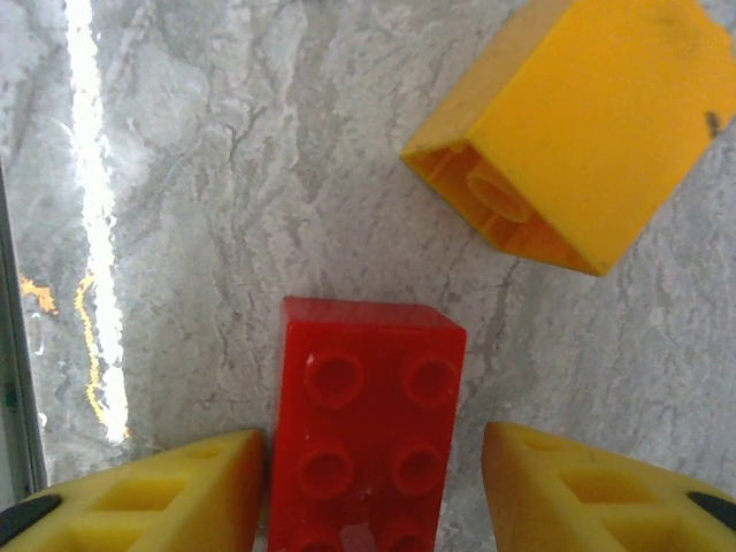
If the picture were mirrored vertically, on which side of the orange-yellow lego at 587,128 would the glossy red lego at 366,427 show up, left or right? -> Left
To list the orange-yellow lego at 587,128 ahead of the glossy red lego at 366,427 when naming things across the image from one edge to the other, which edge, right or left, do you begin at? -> Right
